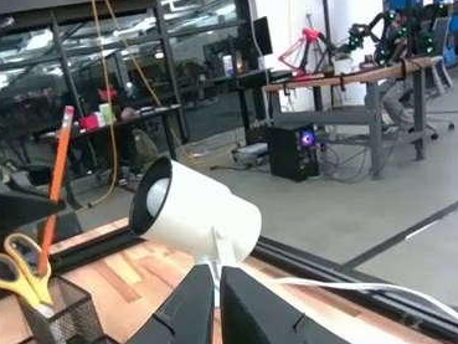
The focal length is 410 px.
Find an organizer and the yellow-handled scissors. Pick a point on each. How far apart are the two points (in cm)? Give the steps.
Organizer: at (68, 337), depth ≈ 42.3 cm
Yellow-handled scissors: at (8, 268), depth ≈ 48.0 cm
Offset across the image ≈ 11.0 cm
Depth offset = 48.0 - 42.3 = 5.7 cm
Distance = sqrt(offset across the image^2 + depth offset^2) = sqrt(11.0^2 + 5.7^2) = 12.4 cm
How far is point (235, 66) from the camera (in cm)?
459.4
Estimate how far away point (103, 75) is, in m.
4.566
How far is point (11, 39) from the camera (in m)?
4.292
